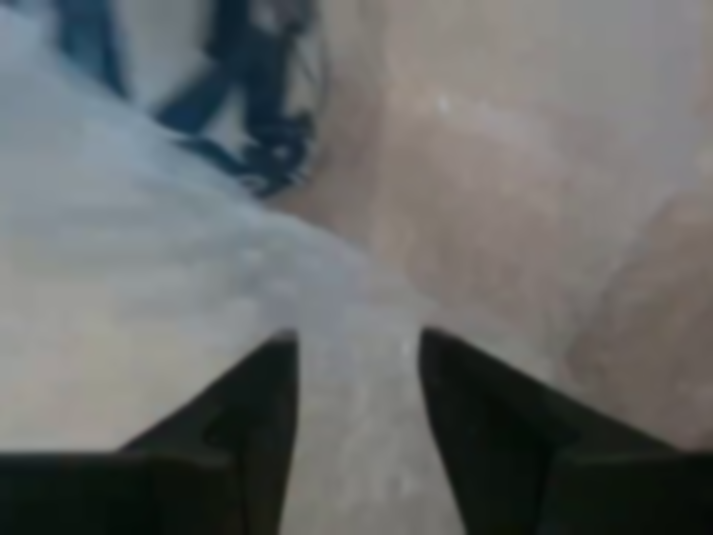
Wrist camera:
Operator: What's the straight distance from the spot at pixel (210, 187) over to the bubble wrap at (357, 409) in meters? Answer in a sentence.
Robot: The segment joining the spot at pixel (210, 187) and the bubble wrap at (357, 409) has a length of 0.109 m.
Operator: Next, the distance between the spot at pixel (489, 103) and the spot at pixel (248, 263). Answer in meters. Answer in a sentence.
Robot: distance from the spot at pixel (489, 103) to the spot at pixel (248, 263) is roughly 0.115 m
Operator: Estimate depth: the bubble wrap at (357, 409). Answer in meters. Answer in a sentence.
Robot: The distance between the lens and the bubble wrap at (357, 409) is 0.160 m.
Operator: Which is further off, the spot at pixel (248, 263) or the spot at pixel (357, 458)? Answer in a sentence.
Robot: Between the spot at pixel (248, 263) and the spot at pixel (357, 458), the object deeper in the scene is the spot at pixel (248, 263).
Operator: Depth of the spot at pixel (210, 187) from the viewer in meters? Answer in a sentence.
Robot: The spot at pixel (210, 187) is at a depth of 0.200 m.
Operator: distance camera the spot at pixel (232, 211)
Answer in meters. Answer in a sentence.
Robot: The camera sees the spot at pixel (232, 211) at a depth of 0.194 m.
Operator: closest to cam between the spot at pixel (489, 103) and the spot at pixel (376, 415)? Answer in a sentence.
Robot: Of the two, the spot at pixel (489, 103) and the spot at pixel (376, 415), the one nearest the camera is the spot at pixel (376, 415).
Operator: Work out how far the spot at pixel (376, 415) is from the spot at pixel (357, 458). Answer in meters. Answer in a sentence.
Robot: The distance separating the spot at pixel (376, 415) and the spot at pixel (357, 458) is roughly 0.015 m.
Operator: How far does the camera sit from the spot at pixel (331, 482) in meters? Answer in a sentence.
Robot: The distance from the camera to the spot at pixel (331, 482) is 0.152 m.
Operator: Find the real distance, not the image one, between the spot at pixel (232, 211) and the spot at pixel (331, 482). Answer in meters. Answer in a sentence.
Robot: The 3D distance between the spot at pixel (232, 211) and the spot at pixel (331, 482) comes to 0.109 m.
